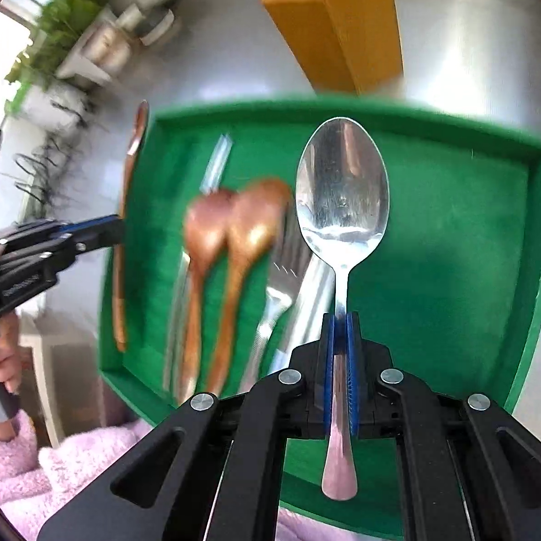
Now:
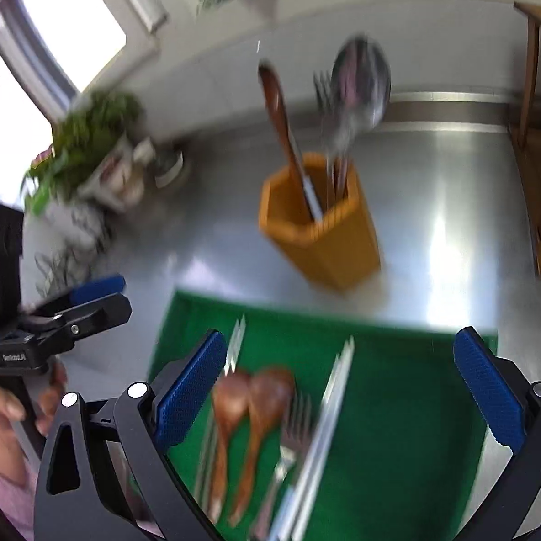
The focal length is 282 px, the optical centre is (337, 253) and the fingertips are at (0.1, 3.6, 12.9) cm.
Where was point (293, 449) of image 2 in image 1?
[285, 290]
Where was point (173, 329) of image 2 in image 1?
[149, 158]
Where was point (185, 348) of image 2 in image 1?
[160, 180]
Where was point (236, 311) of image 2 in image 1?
[222, 125]
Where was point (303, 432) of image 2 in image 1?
[299, 264]
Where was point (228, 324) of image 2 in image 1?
[211, 141]
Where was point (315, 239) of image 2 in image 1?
out of view
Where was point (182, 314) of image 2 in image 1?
[160, 142]
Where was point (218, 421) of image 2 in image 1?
[190, 262]
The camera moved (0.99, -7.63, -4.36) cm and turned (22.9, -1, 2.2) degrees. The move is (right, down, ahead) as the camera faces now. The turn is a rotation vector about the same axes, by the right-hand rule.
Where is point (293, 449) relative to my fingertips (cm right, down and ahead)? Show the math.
In image 1: (285, 290)
Lens distortion: too large to triangulate
Depth ≈ 19.4 cm
Right of the camera ≈ -3.7 cm
Down from the camera ≈ 16.6 cm
From the fingertips = (right, down, depth) − fingertips = (-3.7, 16.6, 19.4) − (0.1, 3.6, 12.9) = (-3.8, 13.0, 6.5) cm
If I closed now, would that point be between the fingertips? no
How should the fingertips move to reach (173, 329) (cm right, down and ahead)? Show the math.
In image 1: (149, 158)
Lens distortion: too large to triangulate
Depth ≈ 27.2 cm
Right of the camera ≈ -18.6 cm
Down from the camera ≈ 8.6 cm
From the fingertips = (right, down, depth) − fingertips = (-18.6, 8.6, 27.2) − (0.1, 3.6, 12.9) = (-18.7, 5.0, 14.3) cm
If I closed now, would that point be between the fingertips? no
